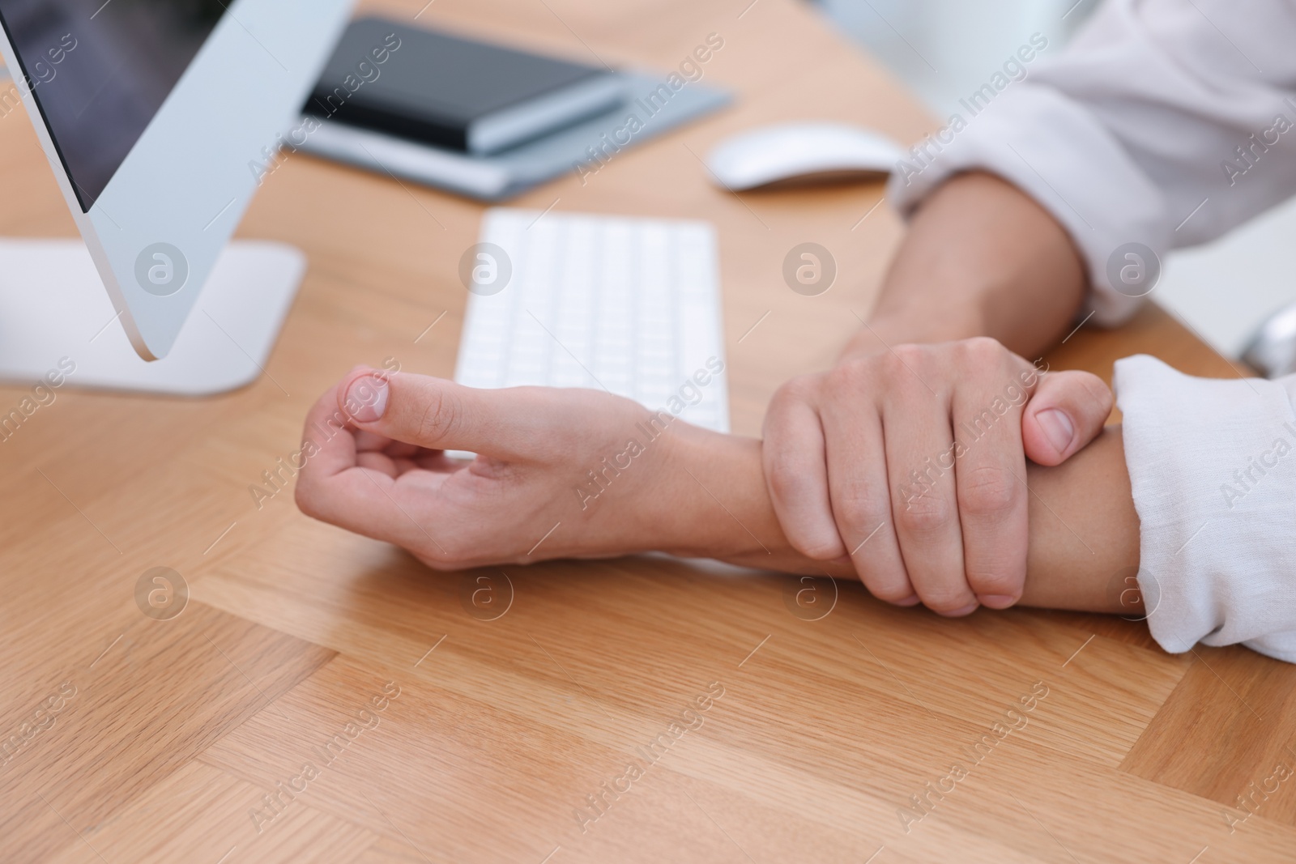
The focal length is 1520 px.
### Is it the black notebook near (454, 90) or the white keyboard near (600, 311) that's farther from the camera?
The more distant is the black notebook.

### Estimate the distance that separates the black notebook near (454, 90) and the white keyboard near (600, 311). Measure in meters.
They're about 0.232 m apart.

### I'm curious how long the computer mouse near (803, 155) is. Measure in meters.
I'd guess 0.111 m.

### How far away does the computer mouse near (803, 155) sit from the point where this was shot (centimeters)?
86.0 cm.

